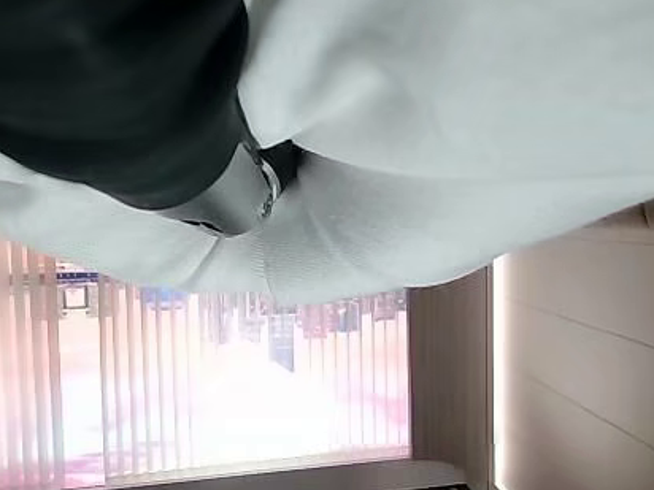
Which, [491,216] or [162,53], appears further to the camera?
[491,216]

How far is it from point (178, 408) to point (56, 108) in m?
1.94

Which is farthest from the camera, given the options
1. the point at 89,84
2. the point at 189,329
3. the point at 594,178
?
the point at 189,329

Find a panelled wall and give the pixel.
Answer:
(651,408)

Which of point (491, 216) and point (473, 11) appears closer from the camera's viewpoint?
point (473, 11)

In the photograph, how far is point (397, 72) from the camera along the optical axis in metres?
0.09

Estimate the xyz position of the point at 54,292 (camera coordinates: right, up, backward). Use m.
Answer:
(-0.970, -0.170, -1.706)

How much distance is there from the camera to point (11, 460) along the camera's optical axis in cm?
174.3

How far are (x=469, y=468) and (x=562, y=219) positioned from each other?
7.074 feet

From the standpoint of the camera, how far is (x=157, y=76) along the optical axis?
0.08 meters

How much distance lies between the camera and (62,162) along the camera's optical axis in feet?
0.30

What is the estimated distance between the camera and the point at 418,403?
2.01m

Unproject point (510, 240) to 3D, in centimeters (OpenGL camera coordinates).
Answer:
(4.3, 0.1, -12.5)

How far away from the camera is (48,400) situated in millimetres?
1744

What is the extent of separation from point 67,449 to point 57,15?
2.10 m

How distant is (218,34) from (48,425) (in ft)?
6.79

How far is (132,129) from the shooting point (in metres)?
0.09

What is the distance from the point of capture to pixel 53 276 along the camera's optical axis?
1699 millimetres
